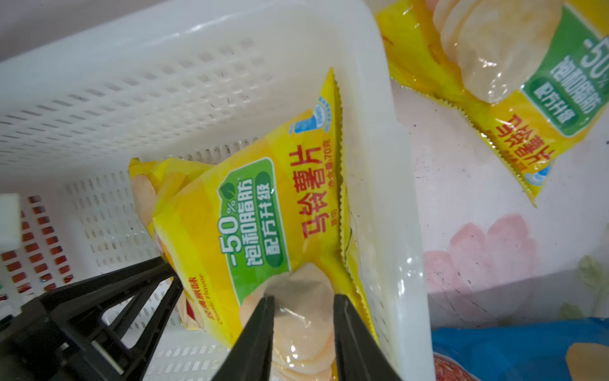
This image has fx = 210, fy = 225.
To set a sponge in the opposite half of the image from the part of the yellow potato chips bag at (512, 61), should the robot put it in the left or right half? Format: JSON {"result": "left"}
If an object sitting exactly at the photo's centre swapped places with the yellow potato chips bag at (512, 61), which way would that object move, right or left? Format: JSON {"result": "right"}
